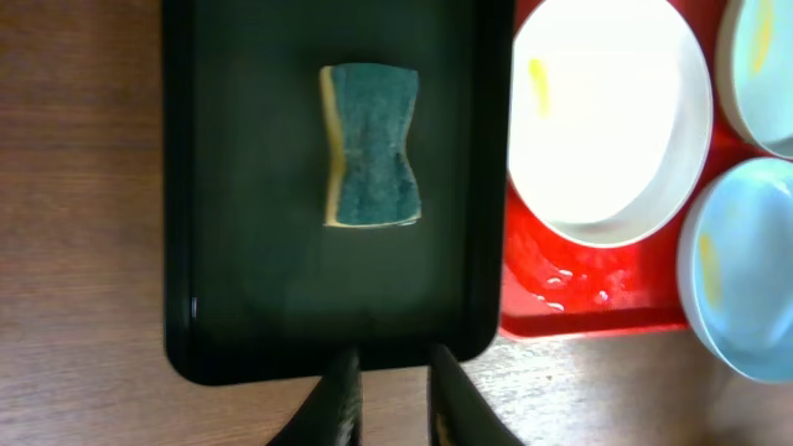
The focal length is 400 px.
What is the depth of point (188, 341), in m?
0.223
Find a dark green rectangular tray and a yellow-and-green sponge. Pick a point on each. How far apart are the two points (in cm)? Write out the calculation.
Dark green rectangular tray: pixel (198, 186), depth ~ 22.7 cm
Yellow-and-green sponge: pixel (369, 146), depth ~ 22.7 cm
Offset in the image plane ~ 10.0 cm
Depth offset = 22.7 - 22.7 = 0.0 cm
Straight-line distance = sqrt(offset in the image plane**2 + depth offset**2) = sqrt(10.0**2 + 0.0**2) = 10.0 cm
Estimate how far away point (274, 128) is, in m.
0.237
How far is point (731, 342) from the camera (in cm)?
35.4
